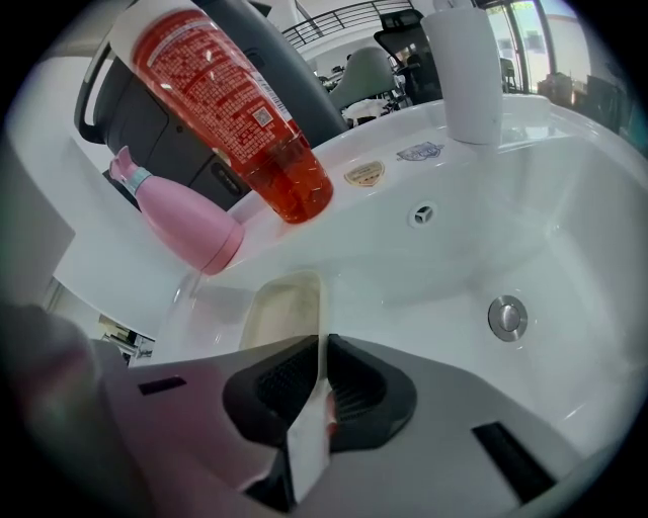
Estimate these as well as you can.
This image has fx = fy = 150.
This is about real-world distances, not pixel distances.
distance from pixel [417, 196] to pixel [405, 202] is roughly 1.1 centimeters
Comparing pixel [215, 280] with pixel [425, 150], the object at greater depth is pixel [215, 280].
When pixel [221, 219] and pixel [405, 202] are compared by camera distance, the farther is pixel [221, 219].
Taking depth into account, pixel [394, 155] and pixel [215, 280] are 24.2 centimeters apart.
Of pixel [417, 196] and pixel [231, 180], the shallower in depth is pixel [417, 196].
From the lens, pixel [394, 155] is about 11.8 centimeters away.
